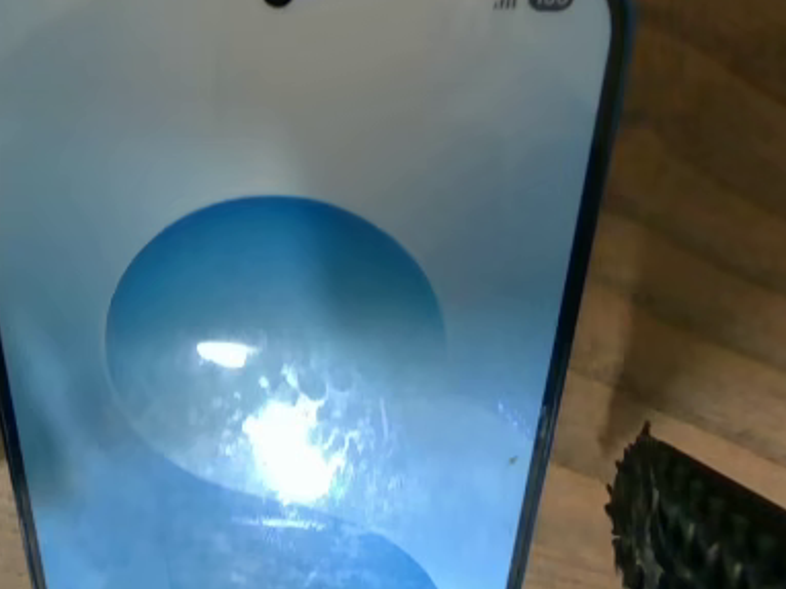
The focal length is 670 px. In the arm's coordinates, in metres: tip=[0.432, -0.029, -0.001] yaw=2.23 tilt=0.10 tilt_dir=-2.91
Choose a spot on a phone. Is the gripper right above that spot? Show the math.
Phone: pixel (284, 124)
Spot straight below the gripper: (293, 473)
Offset right in the picture ~ -0.001 m
Offset up in the picture ~ 0.050 m
Picture right, in the arm's axes = (cos(yaw), sin(yaw)) = (cos(2.23), sin(2.23)) = (-0.612, 0.790)
Picture up, in the arm's axes = (-sin(yaw), cos(yaw)) = (-0.790, -0.612)
Move = offset right * picture right + offset up * picture up = -0.001 * (-0.612, 0.790) + 0.050 * (-0.790, -0.612) = (-0.039, -0.031) m
New position = tip + move = (0.432, -0.029) + (-0.039, -0.031) = (0.393, -0.060) m
Length of the move = sqrt((-0.039)**2 + (-0.031)**2) = 0.050 m
Lined up (within 0.02 m)? 0.050 >= 0.02, so no
